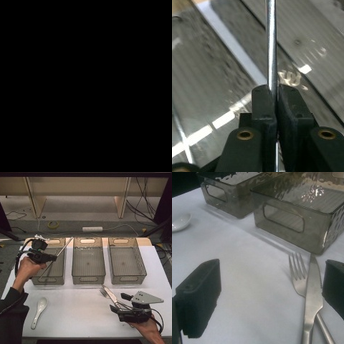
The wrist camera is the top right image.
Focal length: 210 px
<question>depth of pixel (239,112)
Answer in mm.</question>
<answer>249</answer>
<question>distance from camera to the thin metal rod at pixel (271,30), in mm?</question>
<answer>102</answer>
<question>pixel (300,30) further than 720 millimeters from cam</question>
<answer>no</answer>
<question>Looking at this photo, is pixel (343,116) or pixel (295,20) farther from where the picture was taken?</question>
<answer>pixel (295,20)</answer>
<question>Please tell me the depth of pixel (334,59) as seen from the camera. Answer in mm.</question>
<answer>303</answer>
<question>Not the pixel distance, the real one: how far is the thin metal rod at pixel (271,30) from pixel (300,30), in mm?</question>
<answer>230</answer>
